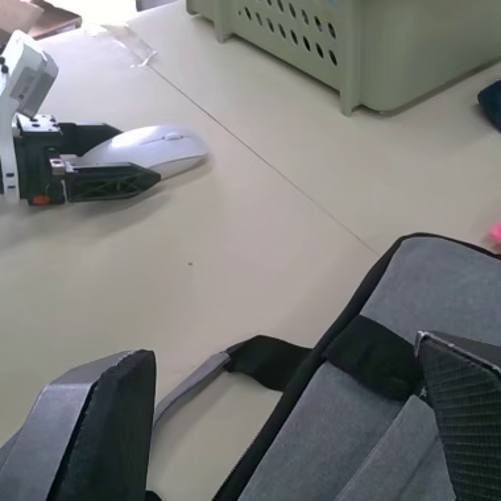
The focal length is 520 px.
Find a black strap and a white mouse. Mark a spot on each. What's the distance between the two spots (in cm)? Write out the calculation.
Black strap: pixel (369, 352), depth ~ 25.6 cm
White mouse: pixel (168, 150), depth ~ 43.6 cm
Gap in the image plane ~ 19.7 cm
Depth gap = 43.6 - 25.6 = 18.0 cm
Total distance = sqrt(gap in the image plane**2 + depth gap**2) = sqrt(19.7**2 + 18.0**2) = 26.7 cm
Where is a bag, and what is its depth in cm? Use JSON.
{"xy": [425, 484], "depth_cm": 21.4}
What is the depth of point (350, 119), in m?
0.497
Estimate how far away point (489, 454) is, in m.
0.075
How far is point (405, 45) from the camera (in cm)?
44.5
